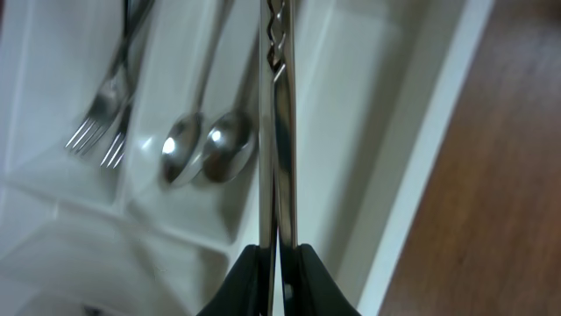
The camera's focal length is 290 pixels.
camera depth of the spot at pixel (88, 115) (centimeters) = 26
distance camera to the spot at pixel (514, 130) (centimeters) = 23
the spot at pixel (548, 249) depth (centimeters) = 24
